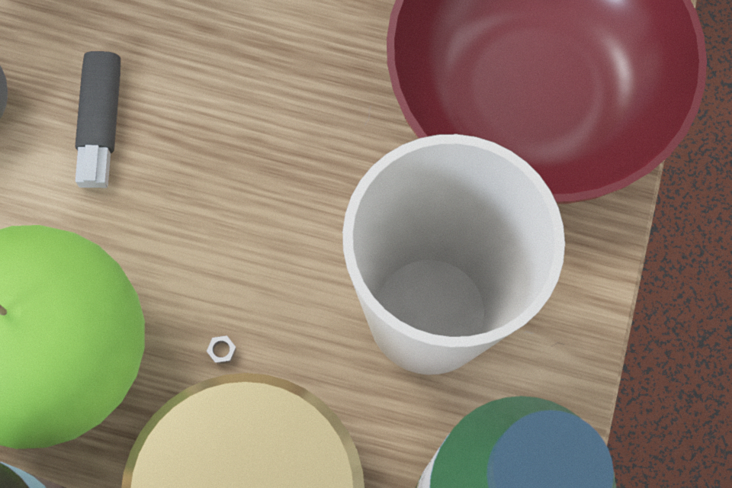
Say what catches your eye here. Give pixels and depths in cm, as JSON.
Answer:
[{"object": "cup", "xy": [451, 249], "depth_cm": 44.7}, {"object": "nut", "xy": [219, 341], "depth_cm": 44.9}]

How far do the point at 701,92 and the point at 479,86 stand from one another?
0.293 feet

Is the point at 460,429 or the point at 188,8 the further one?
the point at 188,8

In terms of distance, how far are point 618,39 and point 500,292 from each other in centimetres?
13.0

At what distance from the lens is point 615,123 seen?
1.563 ft

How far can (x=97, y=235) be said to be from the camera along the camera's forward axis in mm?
464

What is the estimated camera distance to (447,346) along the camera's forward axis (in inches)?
13.78

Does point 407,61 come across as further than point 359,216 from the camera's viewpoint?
Yes

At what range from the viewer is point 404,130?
48.0 centimetres

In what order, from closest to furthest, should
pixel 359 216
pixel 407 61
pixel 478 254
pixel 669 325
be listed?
pixel 359 216, pixel 478 254, pixel 407 61, pixel 669 325

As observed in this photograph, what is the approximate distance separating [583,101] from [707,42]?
2.829 feet

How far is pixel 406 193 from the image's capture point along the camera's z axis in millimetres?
396

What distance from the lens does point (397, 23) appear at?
45.6cm

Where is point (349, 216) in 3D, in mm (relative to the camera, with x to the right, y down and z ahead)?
(-5, -9, 361)

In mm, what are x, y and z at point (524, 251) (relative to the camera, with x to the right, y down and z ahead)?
(54, 2, 393)

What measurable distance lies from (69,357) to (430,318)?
14.1cm

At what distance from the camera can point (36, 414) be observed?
385 mm

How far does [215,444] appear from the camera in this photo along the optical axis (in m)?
0.407
